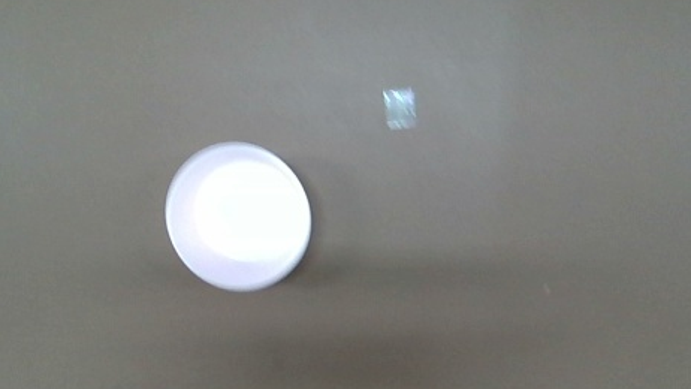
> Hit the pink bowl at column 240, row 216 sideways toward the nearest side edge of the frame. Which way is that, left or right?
left
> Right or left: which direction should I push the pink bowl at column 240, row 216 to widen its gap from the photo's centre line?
left
